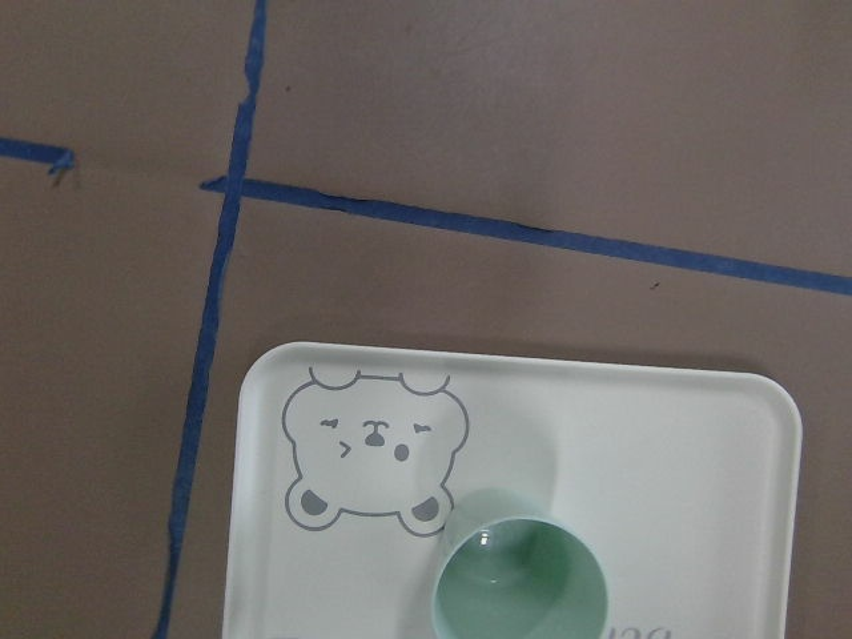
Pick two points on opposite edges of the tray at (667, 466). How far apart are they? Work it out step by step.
Real size ~ 31.2 cm
Edges: (233, 488), (791, 527)
Apparent size = sqrt((791 - 233)**2 + (527 - 488)**2) = 559 px
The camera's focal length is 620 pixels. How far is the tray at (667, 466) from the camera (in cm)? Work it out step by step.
Distance = focal length * real size / apparent size = 620 * 31.2 / 559 = 34.6 cm
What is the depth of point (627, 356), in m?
0.347
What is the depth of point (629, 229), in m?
0.348
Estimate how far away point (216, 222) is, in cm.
33.9
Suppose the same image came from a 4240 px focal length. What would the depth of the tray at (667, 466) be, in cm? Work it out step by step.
Distance = focal length * real size / apparent size = 4240 * 31.2 / 559 = 236.7 cm
